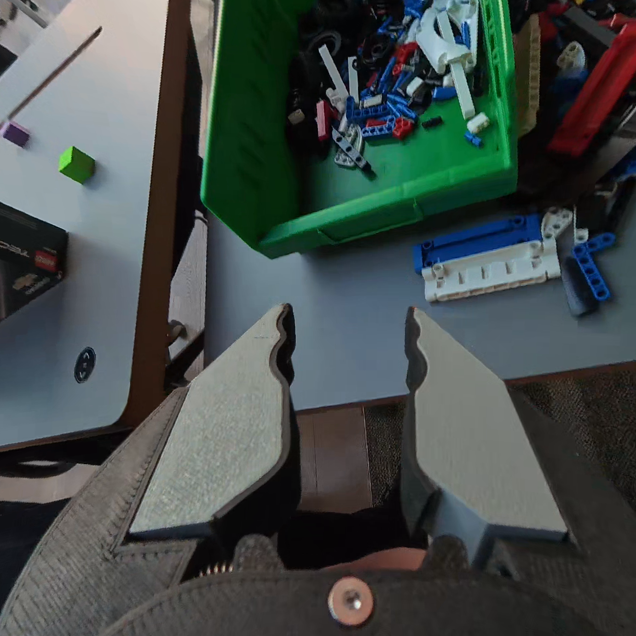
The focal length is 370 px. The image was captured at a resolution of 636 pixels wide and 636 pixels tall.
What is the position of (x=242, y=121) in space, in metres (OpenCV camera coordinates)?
(-0.062, -0.164, 0.337)

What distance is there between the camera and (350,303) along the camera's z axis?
31.2cm

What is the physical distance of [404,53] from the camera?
13.58 inches

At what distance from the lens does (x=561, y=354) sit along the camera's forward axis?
218mm

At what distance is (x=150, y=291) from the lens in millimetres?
374

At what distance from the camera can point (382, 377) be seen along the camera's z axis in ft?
0.912

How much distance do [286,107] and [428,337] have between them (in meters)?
0.359

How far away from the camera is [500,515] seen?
0.195 ft

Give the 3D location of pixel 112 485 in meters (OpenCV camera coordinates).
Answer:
(-0.038, 0.032, 0.071)

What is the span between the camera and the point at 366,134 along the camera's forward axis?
13.48 inches

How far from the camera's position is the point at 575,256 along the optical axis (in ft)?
0.733

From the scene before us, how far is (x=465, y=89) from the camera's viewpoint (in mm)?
297

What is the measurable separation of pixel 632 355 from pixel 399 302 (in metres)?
0.152

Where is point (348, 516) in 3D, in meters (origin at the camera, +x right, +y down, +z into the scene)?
(0.039, 0.248, 0.439)

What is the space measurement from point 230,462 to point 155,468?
0.047 feet
